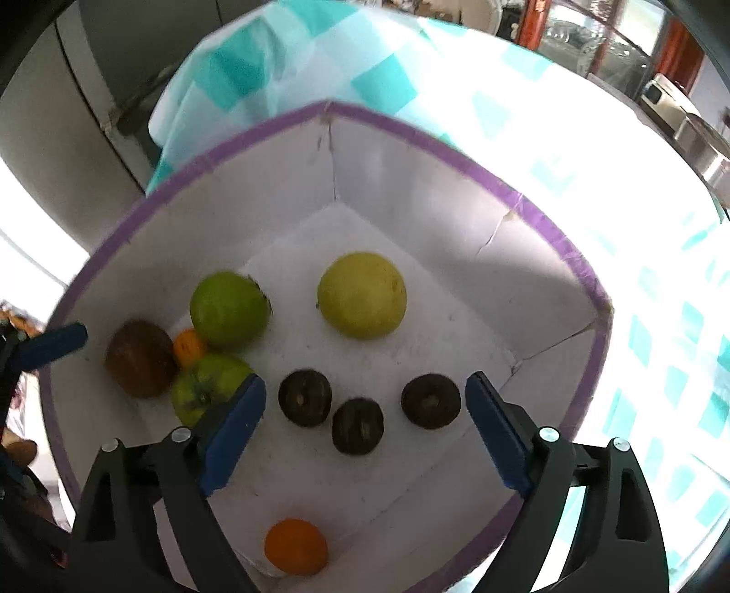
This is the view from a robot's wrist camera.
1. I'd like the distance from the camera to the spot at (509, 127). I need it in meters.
approximately 0.273 m
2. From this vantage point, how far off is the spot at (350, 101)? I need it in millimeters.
approximately 215 mm
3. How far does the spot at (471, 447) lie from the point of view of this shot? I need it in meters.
approximately 0.166 m
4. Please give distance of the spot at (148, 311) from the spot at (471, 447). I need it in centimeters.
approximately 27.9 cm
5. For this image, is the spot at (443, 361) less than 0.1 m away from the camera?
no
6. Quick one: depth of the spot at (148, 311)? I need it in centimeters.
approximately 19.3 cm
